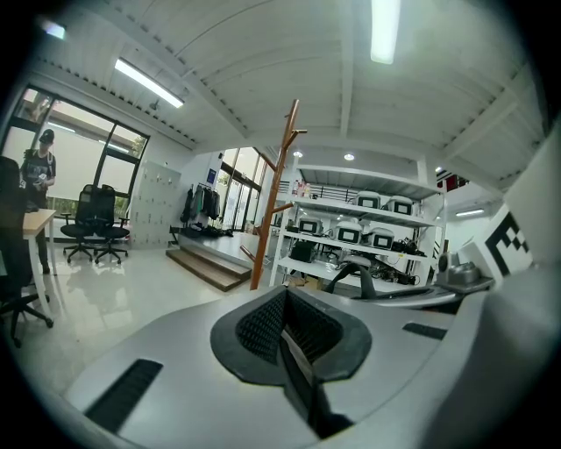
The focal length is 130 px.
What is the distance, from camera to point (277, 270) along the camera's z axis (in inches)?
84.44

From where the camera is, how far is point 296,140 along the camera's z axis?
2091 mm

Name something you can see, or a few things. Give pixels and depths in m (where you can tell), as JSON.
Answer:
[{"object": "thin strap", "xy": [304, 387]}, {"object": "coat rack", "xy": [273, 210], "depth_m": 0.507}]

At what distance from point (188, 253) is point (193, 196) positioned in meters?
1.715

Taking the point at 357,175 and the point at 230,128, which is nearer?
the point at 357,175

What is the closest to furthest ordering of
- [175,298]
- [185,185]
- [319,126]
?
[175,298] → [319,126] → [185,185]

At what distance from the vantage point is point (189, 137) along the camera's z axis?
2677 millimetres

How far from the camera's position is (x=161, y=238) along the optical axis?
2380mm

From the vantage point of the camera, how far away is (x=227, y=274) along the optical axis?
2027mm

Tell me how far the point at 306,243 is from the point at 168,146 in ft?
12.602

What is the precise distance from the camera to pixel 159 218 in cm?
229.4

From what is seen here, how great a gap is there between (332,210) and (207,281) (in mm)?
2099

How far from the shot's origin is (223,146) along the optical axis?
2701 millimetres

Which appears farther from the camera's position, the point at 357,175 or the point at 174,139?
the point at 174,139

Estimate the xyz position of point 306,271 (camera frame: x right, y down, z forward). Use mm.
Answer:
(263, 528, 1400)

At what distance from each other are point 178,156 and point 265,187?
15.847 ft

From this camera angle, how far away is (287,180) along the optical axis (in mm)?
7613

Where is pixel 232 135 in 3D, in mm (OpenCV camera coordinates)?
(-1124, -1993, 2562)
